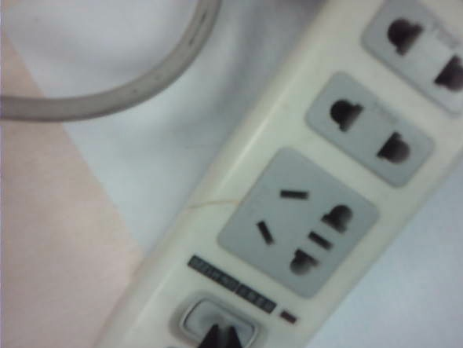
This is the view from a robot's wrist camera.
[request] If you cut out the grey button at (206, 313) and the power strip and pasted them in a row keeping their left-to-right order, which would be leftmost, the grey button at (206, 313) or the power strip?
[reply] the grey button
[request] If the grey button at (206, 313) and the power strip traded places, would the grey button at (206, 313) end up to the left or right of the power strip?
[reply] right
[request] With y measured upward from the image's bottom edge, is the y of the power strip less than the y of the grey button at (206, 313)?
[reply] no
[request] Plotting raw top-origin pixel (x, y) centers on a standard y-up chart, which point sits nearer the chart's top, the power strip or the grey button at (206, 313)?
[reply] the grey button
